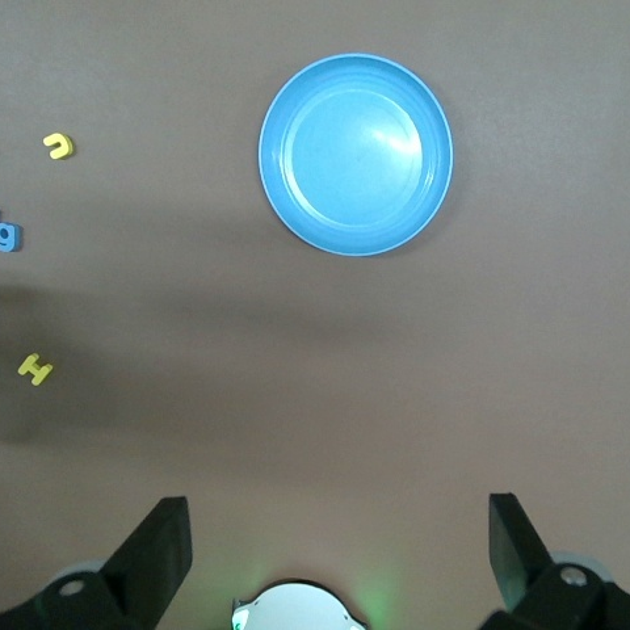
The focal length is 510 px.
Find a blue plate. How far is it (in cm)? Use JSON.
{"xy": [355, 134], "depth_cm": 52.4}
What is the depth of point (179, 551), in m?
0.140
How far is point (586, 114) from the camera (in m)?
0.510
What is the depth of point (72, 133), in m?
0.545
